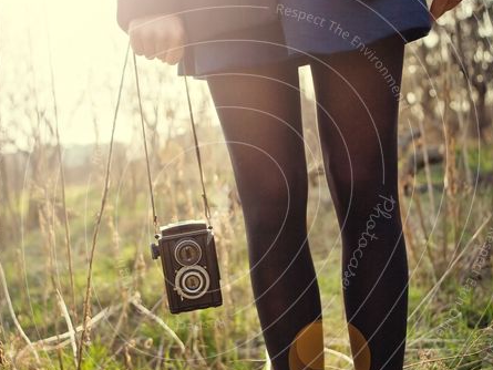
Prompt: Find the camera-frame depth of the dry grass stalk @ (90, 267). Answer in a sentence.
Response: The dry grass stalk @ (90, 267) lies at roughly 1.50 meters from the camera.

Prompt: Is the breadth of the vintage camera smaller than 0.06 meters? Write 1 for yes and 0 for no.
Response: 0

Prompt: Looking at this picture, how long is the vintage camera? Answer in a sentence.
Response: Lengthwise, the vintage camera comes in at around 0.13 meters.

